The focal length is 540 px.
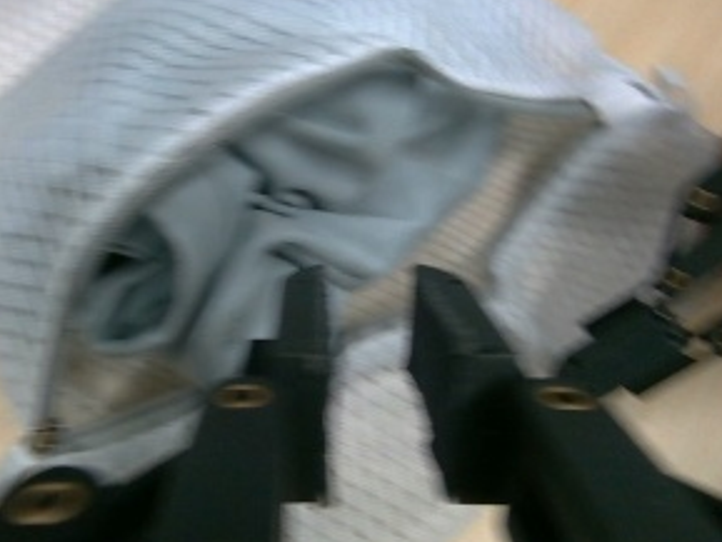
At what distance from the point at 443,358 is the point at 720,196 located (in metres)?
0.119

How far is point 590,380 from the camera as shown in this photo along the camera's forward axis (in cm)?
16.2

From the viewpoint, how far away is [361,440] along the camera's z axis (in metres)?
0.173

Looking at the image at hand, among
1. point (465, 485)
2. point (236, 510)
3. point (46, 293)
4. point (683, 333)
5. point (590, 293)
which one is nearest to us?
point (236, 510)

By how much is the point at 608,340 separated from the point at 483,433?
0.342 ft

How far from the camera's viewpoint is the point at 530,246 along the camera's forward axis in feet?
0.673

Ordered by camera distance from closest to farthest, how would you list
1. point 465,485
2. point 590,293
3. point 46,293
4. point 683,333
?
point 465,485 < point 46,293 < point 683,333 < point 590,293

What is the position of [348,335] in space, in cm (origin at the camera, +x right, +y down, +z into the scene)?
(-0.5, 2.2, 18.5)

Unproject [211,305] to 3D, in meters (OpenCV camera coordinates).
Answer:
(-0.040, 0.009, 0.142)

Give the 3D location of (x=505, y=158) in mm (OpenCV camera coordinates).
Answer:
(55, -43, 211)

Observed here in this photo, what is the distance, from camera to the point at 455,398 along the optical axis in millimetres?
72

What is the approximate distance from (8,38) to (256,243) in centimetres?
16.0

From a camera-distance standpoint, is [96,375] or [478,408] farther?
[96,375]

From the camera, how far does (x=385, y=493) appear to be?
0.167 meters

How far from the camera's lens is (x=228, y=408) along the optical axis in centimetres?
6.6

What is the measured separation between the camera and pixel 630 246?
0.659ft

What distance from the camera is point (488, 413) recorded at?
7.2 centimetres

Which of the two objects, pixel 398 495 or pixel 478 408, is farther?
pixel 398 495

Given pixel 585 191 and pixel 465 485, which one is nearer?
pixel 465 485

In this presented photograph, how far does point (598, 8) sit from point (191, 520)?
1.034 ft

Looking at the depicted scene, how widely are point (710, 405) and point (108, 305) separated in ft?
0.669

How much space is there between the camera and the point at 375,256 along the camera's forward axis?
0.174 m

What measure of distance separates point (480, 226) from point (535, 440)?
150 millimetres
